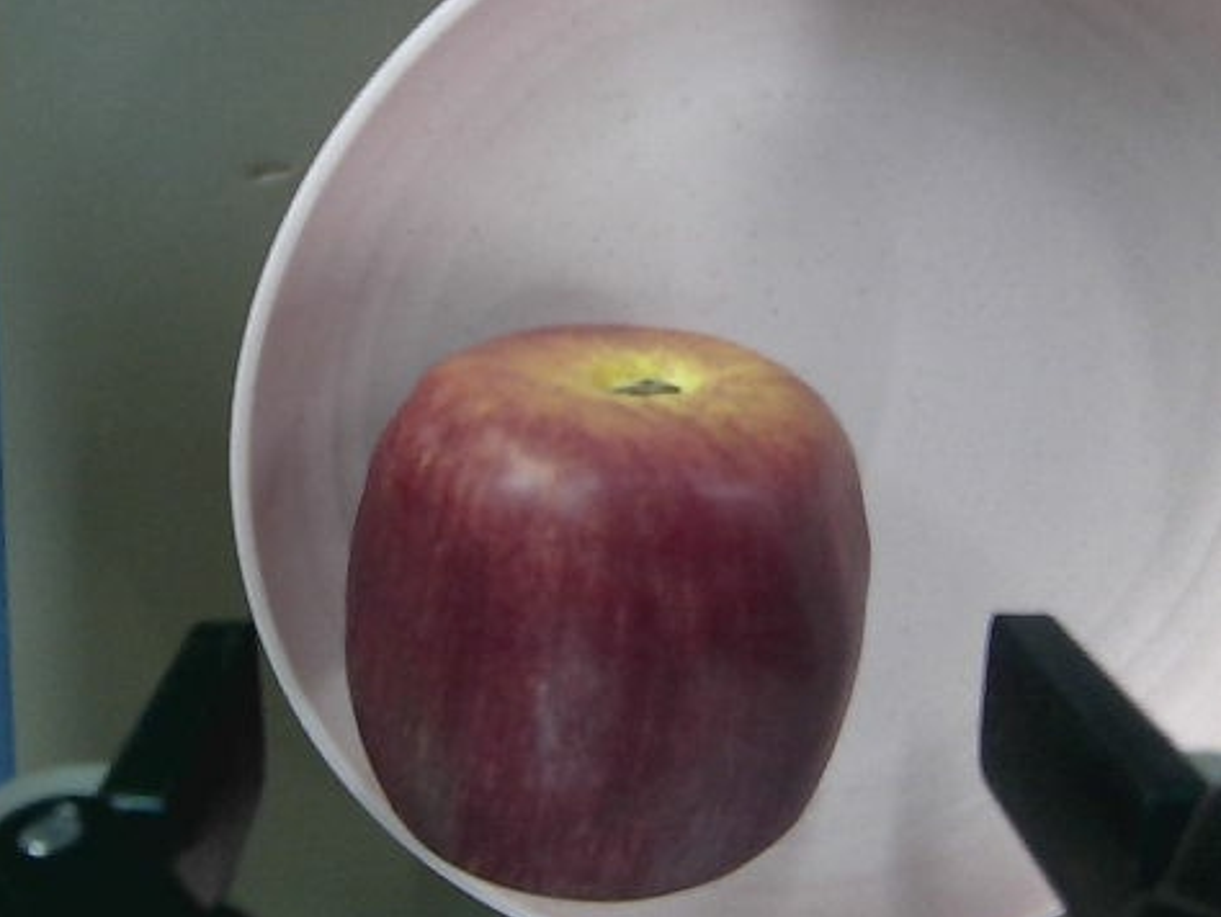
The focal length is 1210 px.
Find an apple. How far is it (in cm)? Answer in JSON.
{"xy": [609, 547], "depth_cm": 14.3}
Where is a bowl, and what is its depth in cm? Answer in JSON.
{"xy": [941, 114], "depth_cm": 19.7}
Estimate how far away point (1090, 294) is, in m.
0.209
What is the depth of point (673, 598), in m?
0.143
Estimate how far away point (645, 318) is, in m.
0.205
